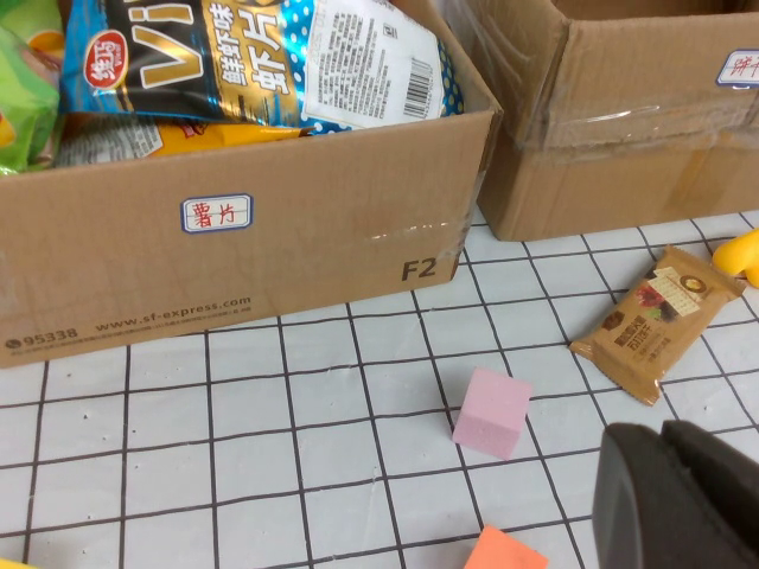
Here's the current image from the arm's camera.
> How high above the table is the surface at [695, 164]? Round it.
7 cm
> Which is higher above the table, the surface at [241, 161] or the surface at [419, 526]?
the surface at [241, 161]
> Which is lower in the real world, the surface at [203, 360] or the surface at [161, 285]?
the surface at [203, 360]
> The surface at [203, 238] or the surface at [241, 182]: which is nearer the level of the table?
the surface at [203, 238]
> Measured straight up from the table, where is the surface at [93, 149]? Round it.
13 cm
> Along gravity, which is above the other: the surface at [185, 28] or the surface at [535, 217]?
the surface at [185, 28]
